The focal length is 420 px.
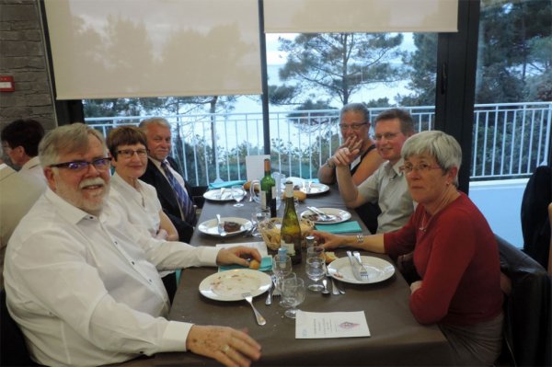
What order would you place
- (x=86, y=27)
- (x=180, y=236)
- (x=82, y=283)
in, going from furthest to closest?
1. (x=86, y=27)
2. (x=180, y=236)
3. (x=82, y=283)

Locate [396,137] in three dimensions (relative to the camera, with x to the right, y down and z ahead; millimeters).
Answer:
(638, -244, 2240)

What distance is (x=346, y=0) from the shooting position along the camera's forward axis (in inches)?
122

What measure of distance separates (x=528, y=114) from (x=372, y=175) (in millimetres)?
2293

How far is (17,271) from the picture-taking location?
1172mm

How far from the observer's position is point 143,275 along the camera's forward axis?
150 centimetres

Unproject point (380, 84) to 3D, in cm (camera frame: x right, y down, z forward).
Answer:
(89, -84, 358)

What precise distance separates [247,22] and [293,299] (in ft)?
7.95

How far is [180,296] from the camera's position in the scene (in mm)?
1357

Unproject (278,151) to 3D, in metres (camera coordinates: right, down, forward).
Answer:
(0.02, -0.34, 4.48)

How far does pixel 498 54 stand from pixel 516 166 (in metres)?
1.34

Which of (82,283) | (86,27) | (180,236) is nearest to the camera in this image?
(82,283)

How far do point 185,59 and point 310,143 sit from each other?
1.88 metres

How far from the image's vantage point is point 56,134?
1.35 meters

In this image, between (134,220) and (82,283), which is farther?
(134,220)

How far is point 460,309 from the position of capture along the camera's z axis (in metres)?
1.41

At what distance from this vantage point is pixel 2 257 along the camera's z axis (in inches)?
73.3

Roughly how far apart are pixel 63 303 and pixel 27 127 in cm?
176

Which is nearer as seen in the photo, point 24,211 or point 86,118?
point 24,211

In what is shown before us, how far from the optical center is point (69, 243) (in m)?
1.22

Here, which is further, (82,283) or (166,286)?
(166,286)

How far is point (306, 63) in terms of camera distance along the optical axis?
3529mm

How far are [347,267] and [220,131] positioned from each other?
3.16 meters
